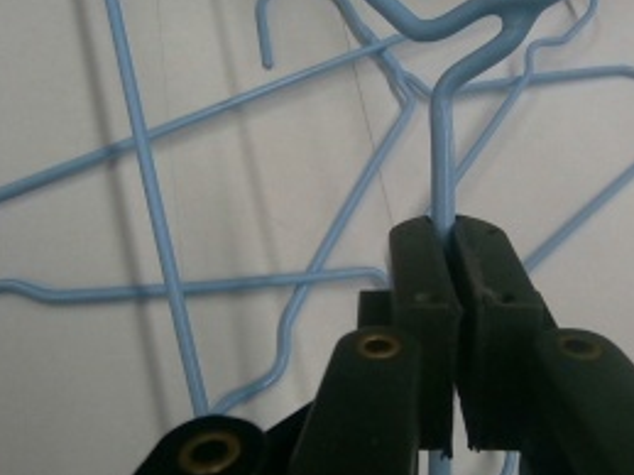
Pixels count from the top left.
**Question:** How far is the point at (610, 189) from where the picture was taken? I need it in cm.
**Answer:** 25.7 cm.

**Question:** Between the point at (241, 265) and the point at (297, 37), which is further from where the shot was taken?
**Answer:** The point at (297, 37).

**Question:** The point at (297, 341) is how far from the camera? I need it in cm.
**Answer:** 21.8 cm.

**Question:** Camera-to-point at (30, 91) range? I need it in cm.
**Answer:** 25.1 cm.

